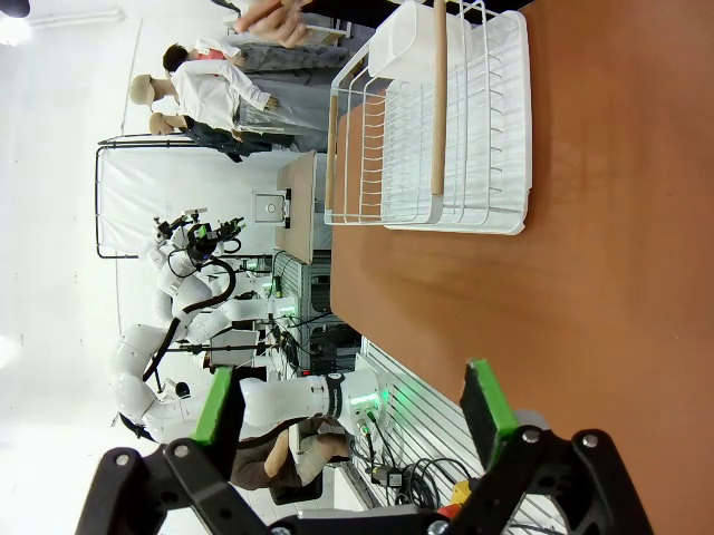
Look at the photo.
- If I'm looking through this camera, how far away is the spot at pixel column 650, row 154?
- 305 mm
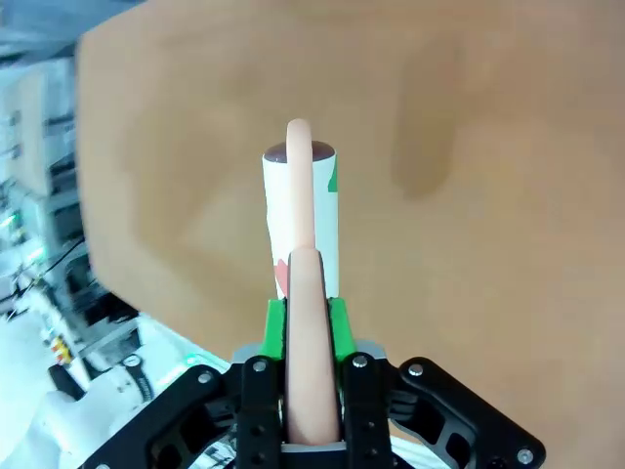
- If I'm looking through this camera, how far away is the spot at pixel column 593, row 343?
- 268 mm
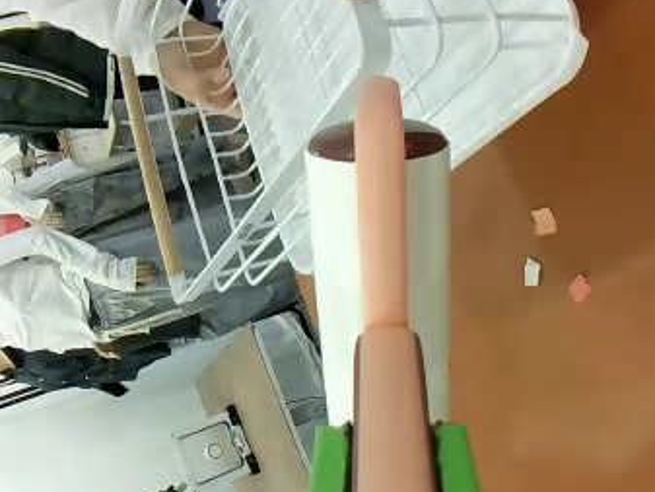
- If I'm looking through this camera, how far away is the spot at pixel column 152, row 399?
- 3214 mm
